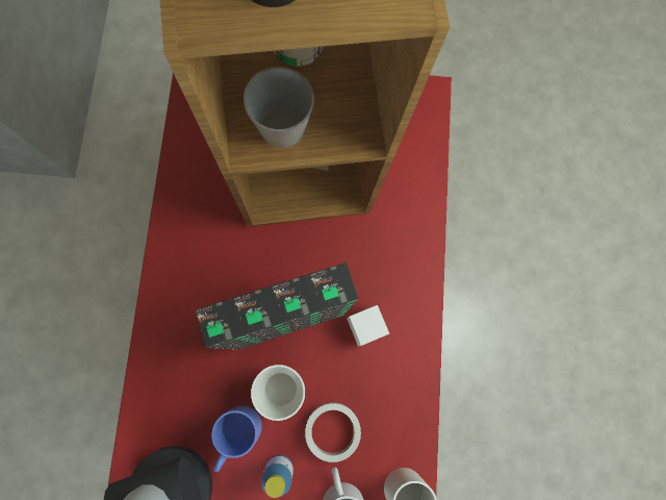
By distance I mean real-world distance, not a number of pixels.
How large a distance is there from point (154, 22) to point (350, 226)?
4.157 ft

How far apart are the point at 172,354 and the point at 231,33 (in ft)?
2.184

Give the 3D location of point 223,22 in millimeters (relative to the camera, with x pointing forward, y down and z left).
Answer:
(425, -189, 91)

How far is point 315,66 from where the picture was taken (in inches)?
28.98

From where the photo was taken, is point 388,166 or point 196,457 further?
point 196,457

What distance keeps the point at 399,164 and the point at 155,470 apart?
0.695m

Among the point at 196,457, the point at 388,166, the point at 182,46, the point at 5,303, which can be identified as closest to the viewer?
the point at 182,46

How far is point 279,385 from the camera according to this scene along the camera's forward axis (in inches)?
36.58

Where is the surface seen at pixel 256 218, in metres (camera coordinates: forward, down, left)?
(0.982, -0.061, 0.147)

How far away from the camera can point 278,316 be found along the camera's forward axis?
0.652 meters

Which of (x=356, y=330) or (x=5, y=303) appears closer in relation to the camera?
(x=356, y=330)

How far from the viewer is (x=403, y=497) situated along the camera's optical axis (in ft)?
2.956

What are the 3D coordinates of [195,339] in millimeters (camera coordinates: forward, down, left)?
(943, 164, 254)

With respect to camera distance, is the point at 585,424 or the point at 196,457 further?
the point at 585,424

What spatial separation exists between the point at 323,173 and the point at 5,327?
3.893ft

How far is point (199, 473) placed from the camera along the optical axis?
86.5 cm

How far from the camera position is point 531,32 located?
1845 mm

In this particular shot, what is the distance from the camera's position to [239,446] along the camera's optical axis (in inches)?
35.66

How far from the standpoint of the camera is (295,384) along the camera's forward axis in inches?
36.65

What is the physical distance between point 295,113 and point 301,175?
11.47 inches

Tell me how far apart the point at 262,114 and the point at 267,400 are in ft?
1.655

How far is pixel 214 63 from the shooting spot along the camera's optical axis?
0.668 m

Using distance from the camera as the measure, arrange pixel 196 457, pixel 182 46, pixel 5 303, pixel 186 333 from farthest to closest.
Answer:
pixel 5 303
pixel 186 333
pixel 196 457
pixel 182 46
